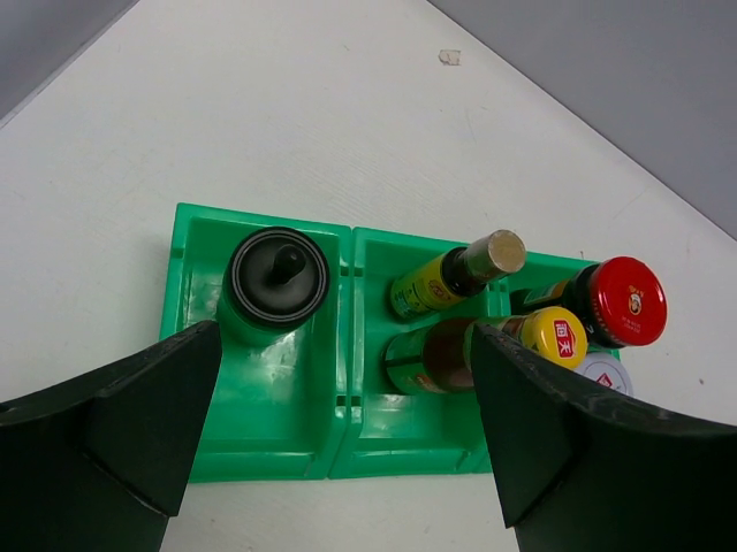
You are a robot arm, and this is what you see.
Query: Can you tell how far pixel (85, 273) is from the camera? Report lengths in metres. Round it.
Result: 0.34 metres
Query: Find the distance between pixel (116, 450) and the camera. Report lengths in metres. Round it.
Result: 0.09 metres
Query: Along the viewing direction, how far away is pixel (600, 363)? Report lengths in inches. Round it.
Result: 14 inches
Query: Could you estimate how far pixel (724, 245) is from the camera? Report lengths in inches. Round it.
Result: 23 inches
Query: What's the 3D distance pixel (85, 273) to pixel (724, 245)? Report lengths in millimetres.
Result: 731 millimetres
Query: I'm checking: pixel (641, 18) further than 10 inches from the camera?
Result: Yes
